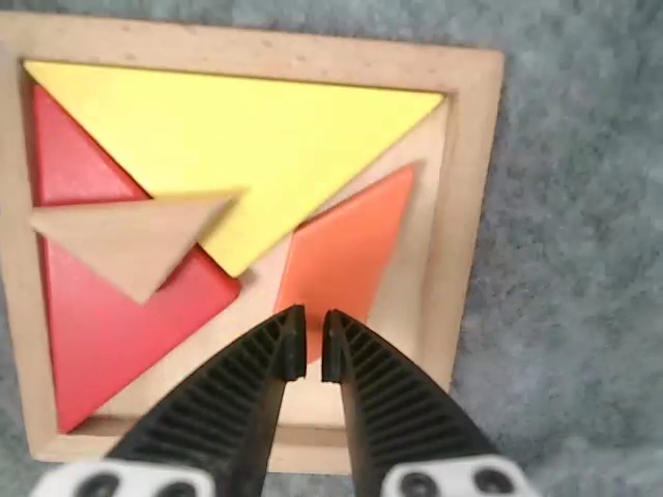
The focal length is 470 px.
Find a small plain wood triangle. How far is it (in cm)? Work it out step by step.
Location: (131, 242)
Opposite edges: (134, 201), (143, 302)
Size in the image = √((143 - 134)² + (302 - 201)²) = 101 px
Real size ≈ 2.6 cm
Distance from the camera = focal length × real size / size in the image = 470 × 2.6 / 101 = 12.1 cm
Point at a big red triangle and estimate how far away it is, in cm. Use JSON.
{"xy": [97, 311], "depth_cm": 12.4}
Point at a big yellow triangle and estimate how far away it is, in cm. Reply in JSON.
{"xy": [250, 139], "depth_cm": 11.1}
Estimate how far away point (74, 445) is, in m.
0.134
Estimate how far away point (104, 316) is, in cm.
12.4
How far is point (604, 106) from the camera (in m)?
0.120
